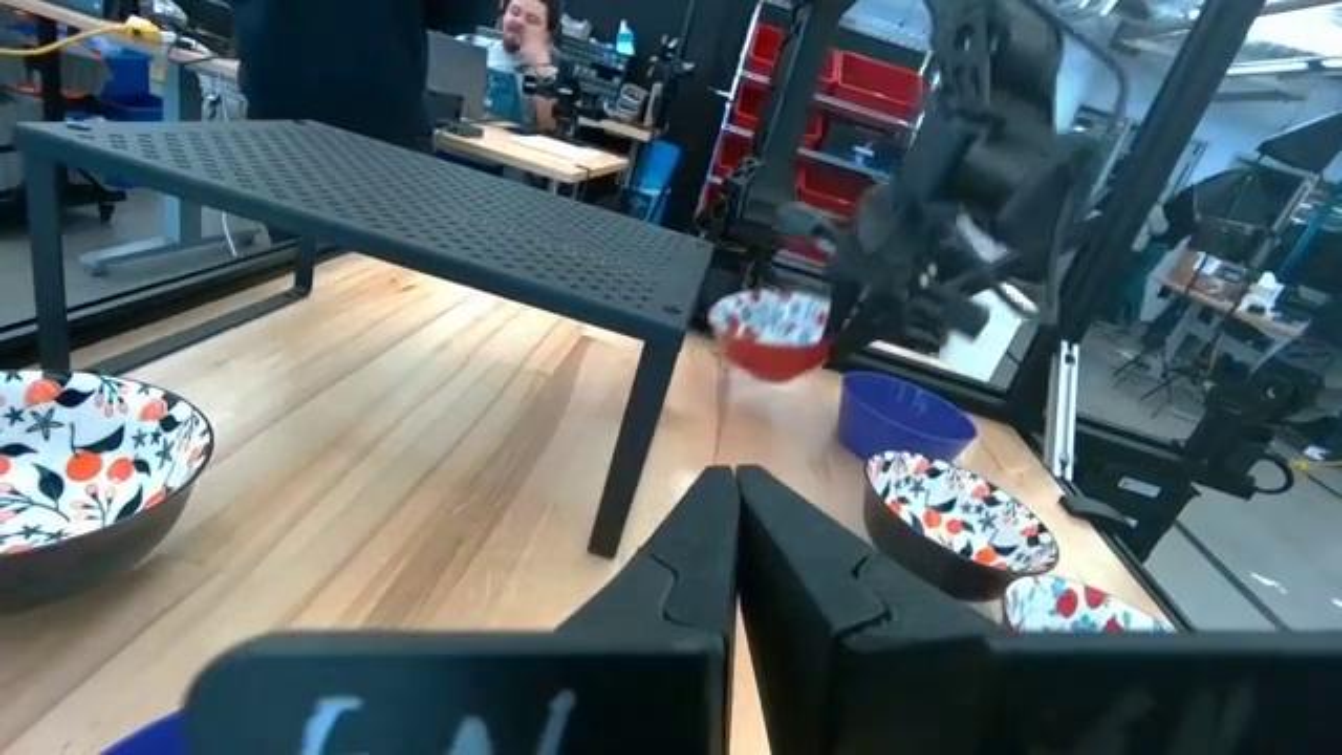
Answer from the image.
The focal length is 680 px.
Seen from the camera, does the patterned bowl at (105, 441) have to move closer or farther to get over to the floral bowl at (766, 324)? Farther.
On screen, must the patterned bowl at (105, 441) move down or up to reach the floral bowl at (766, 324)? Up.
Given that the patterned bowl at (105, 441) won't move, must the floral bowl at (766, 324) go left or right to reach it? Left.
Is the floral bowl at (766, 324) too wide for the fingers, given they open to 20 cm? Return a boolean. False
